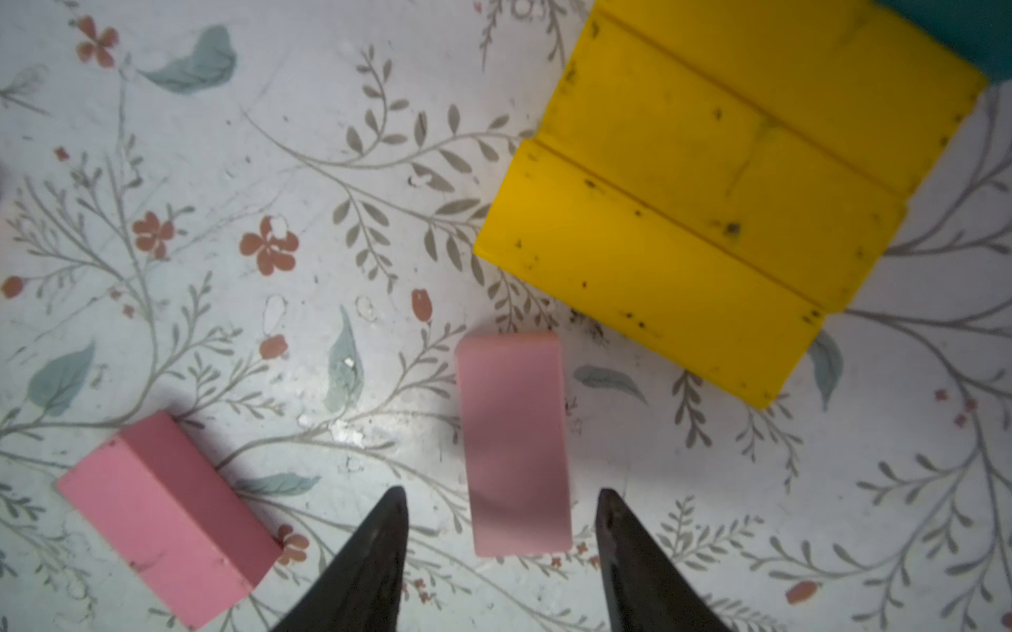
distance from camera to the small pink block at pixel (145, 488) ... 10.4 cm.
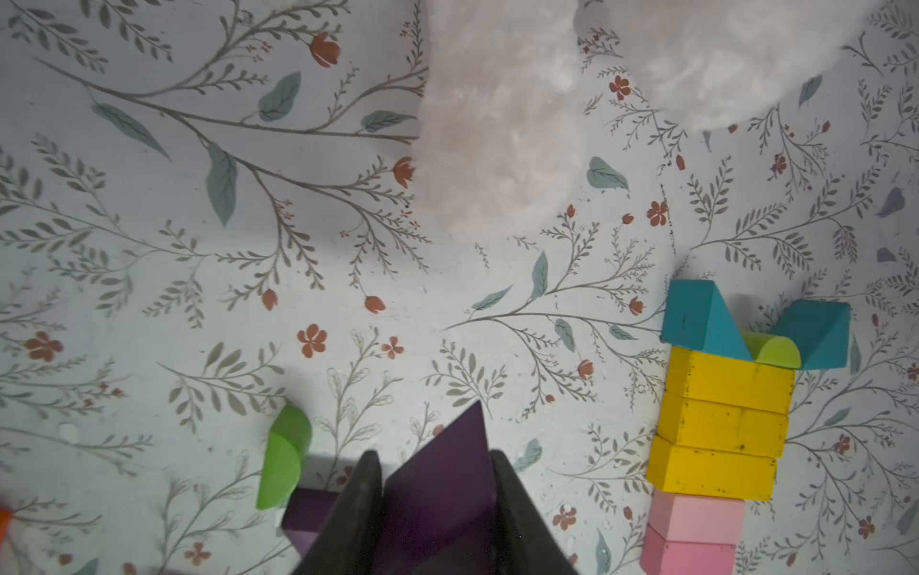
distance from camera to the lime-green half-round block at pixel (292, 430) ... 16.5 cm.
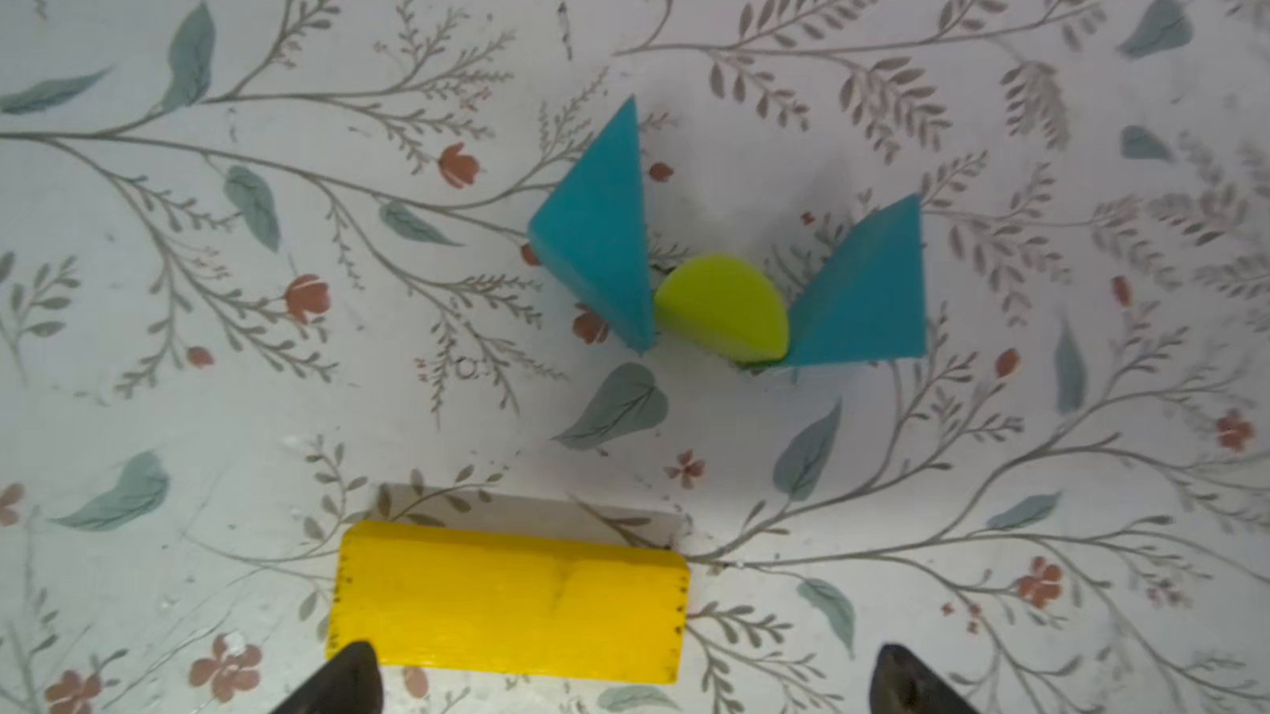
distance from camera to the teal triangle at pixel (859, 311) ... 13.8 cm.
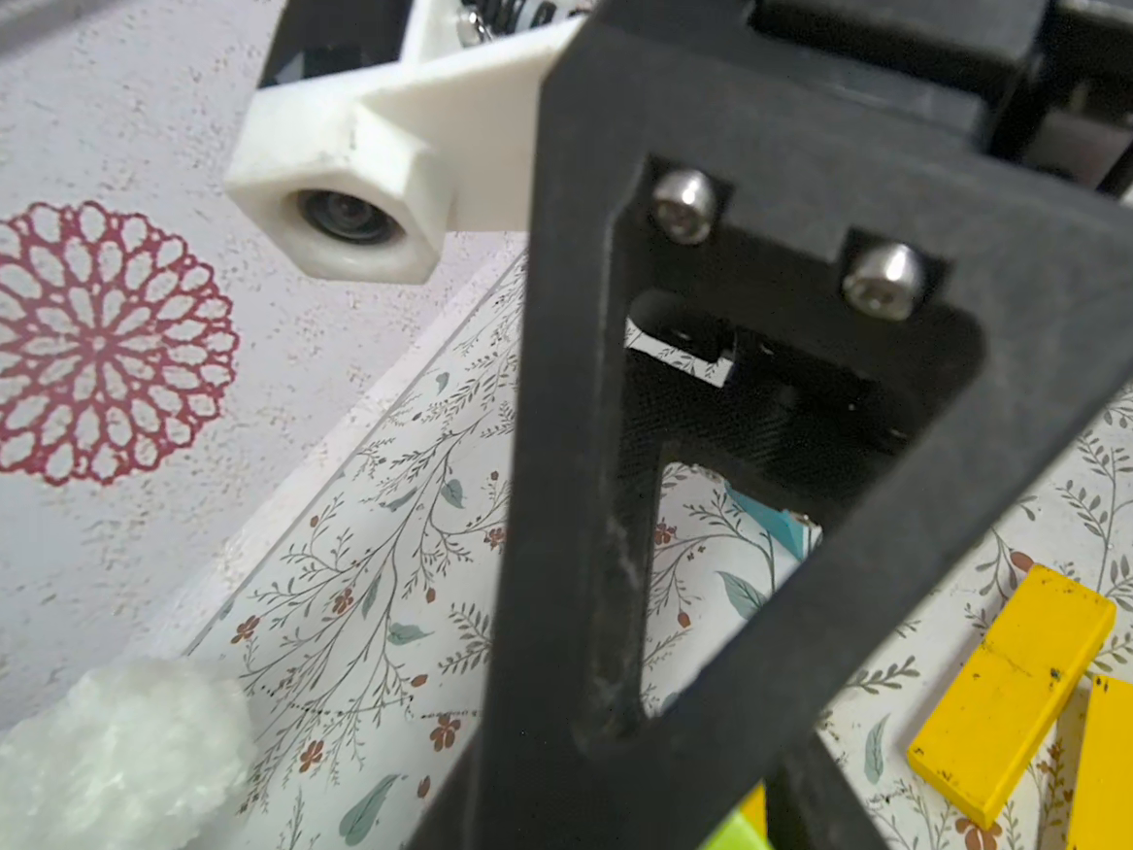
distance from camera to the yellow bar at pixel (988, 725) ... 23.5 cm.
